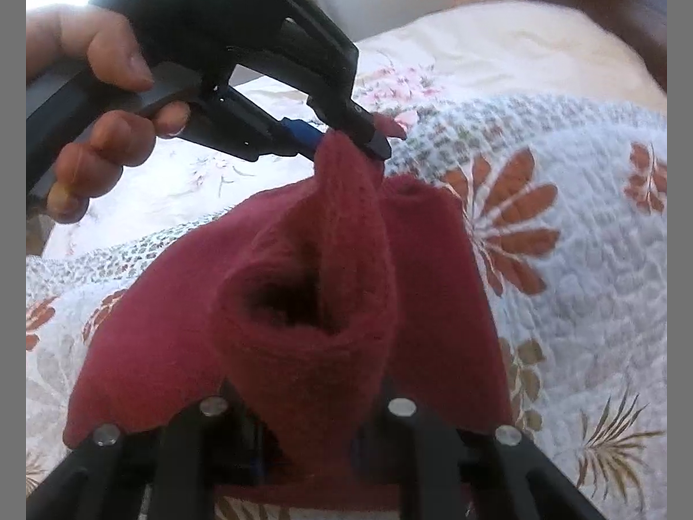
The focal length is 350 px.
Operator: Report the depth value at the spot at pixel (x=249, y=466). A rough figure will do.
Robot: About 3 in
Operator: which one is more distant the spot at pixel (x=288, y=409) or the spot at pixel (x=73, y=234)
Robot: The spot at pixel (x=73, y=234)
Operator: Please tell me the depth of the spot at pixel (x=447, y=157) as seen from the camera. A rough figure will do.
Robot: About 13 in
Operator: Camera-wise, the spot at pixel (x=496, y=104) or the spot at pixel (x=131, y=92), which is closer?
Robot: The spot at pixel (x=131, y=92)
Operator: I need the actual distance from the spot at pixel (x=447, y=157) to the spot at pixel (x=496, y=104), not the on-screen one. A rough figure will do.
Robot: About 4 in
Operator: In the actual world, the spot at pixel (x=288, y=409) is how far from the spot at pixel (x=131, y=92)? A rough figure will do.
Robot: About 5 in
